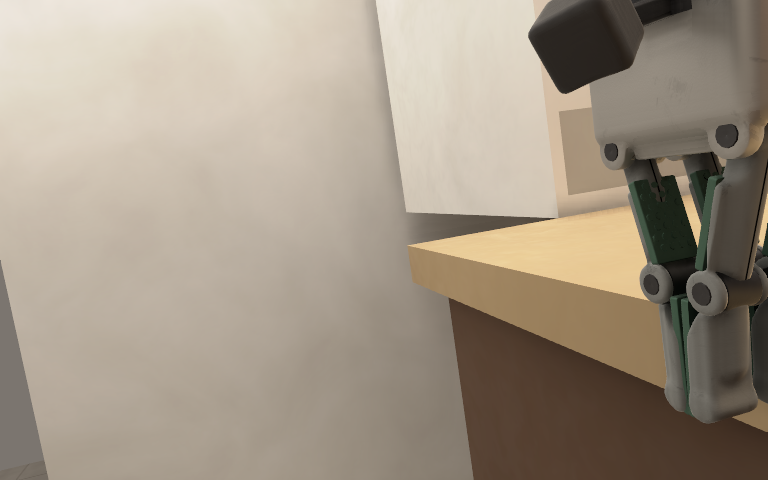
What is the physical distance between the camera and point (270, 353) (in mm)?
1488

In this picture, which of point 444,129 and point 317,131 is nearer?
point 444,129

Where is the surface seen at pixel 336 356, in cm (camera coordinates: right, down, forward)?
(-13.0, 31.8, 153.5)

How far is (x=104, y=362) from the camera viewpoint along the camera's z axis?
54.46 inches

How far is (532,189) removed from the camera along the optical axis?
2.832ft

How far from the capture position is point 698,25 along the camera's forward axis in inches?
7.00

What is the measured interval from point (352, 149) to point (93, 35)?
67.5 cm

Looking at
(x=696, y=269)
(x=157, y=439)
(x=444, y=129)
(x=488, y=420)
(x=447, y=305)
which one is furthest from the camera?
(x=447, y=305)

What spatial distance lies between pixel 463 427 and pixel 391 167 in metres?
0.78

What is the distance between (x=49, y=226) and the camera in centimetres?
133.4

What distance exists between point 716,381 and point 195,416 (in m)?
1.44

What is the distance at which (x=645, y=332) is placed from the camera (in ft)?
1.06

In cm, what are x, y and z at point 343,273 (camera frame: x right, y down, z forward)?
(-11.0, 9.1, 152.7)

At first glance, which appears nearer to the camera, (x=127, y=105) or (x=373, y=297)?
(x=127, y=105)

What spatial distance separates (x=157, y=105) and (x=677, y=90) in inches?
54.60

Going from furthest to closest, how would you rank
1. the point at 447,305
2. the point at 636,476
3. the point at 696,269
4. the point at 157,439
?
the point at 447,305, the point at 157,439, the point at 636,476, the point at 696,269

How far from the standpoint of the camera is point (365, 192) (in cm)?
152.9

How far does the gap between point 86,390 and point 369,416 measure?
725 millimetres

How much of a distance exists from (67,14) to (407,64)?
2.641ft

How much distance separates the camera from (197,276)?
142.8 cm

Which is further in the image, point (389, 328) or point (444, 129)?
point (389, 328)

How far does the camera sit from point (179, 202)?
55.38 inches

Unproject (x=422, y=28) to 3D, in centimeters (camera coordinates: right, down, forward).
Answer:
(8.1, -44.4, 118.1)
